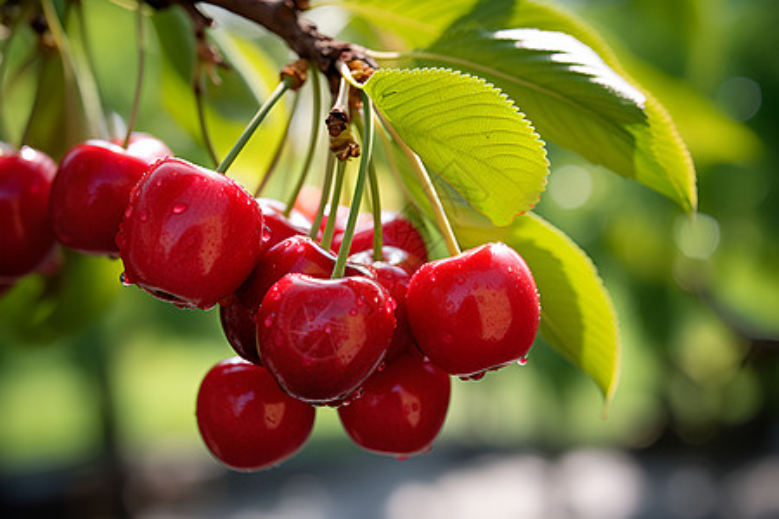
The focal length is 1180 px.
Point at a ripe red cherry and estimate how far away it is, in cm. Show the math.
Pixel: (265, 279)
Edge pixels: (225, 333), (319, 246)
Apparent size = sqrt((319 - 225)^2 + (333 - 246)^2) = 128 px
Real size: about 2.2 cm
Depth = focal length * real size / apparent size = 1180 * 2.2 / 128 = 20.3 cm
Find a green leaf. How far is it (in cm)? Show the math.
Pixel: (577, 101)
Edge pixels: (449, 32), (691, 173)
Apparent size = sqrt((691 - 449)^2 + (173 - 32)^2) = 280 px
Real size: about 5.3 cm
Depth = focal length * real size / apparent size = 1180 * 5.3 / 280 = 22.3 cm
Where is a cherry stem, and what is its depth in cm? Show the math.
Pixel: (357, 187)
Edge pixels: (338, 277), (369, 97)
Apparent size = sqrt((369 - 338)^2 + (277 - 97)^2) = 183 px
Real size: about 3.1 cm
Depth = focal length * real size / apparent size = 1180 * 3.1 / 183 = 20.0 cm
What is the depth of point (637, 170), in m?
0.229
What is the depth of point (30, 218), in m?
0.254
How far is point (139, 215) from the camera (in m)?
0.198
